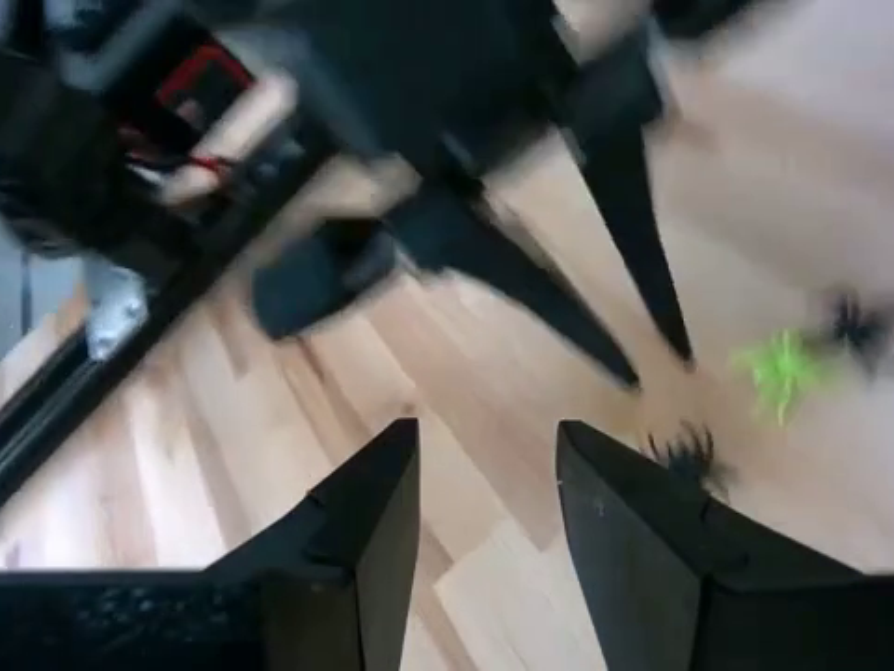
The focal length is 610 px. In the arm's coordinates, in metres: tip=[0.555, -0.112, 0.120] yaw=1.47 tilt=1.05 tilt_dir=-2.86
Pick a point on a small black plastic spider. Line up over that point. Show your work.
Small black plastic spider: pixel (688, 457)
Where the gripper would land: (676, 575)
Error right in the picture ~ 0.012 m
Error up in the picture ~ 0.037 m
Picture right, in the arm's axes = (cos(yaw), sin(yaw)) = (cos(1.47), sin(1.47)) = (0.101, 0.995)
Picture up, in the arm's axes = (-sin(yaw), cos(yaw)) = (-0.995, 0.101)
Move = error right * picture right + error up * picture up = 0.012 * (0.101, 0.995) + 0.037 * (-0.995, 0.101) = (-0.036, 0.016) m
Goal = tip + move = (0.555, -0.112) + (-0.036, 0.016) = (0.519, -0.096) m
Length of the move = sqrt((-0.036)**2 + 0.016**2) = 0.039 m
Lined up to begin with (within 0.02 m)? 0.039 >= 0.02, so no
